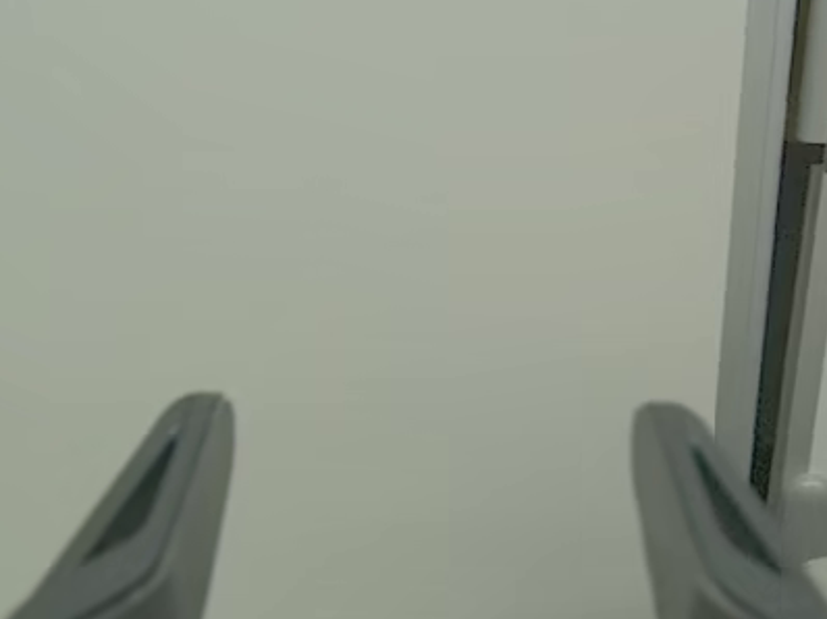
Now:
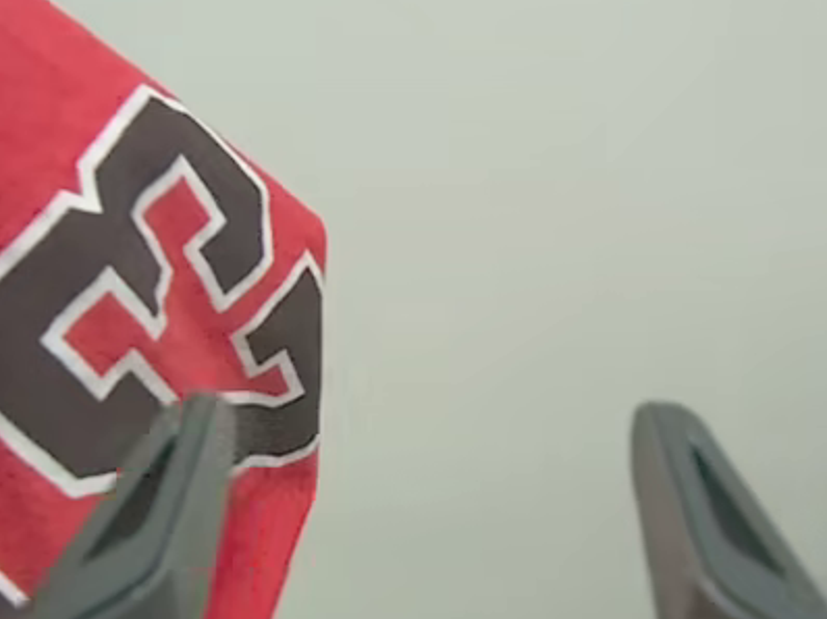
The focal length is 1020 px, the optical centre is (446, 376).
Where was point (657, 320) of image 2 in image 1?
[491, 355]
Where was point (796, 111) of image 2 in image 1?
[620, 159]
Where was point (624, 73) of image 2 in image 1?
[458, 117]
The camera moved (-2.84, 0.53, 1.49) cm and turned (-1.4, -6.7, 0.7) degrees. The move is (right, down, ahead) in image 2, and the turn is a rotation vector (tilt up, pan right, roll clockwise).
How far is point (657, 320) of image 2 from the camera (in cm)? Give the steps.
Same point in image 1: (491, 355)
Lens distortion: small
Without the rotation = (491, 355) rotated by (1.4, 6.7, -0.7) degrees = (611, 328)
Shift in x = 611 - 657 = -46 px
Pixels from centre = 611 - 446 = 165 px
Depth = (focal length * move right - pixels from centre * move ahead) / shift = (1020 * (-2.84) - 165 * 1.49) / (-46) = (-2896.8 - 245.85) / (-46) = -3142.65 / (-46) = 68.3 cm
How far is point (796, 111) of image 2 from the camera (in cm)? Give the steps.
Same point in image 1: (620, 159)
Lens distortion: small
Without the rotation = (620, 159) rotated by (1.4, 6.7, -0.7) degrees = (744, 124)
Shift in x = 744 - 796 = -52 px
Pixels from centre = 744 - 446 = 298 px
Depth = (focal length * move right - pixels from centre * move ahead) / shift = (1020 * (-2.84) - 298 * 1.49) / (-52) = (-2896.8 - 444.02) / (-52) = -3340.82 / (-52) = 64.2 cm
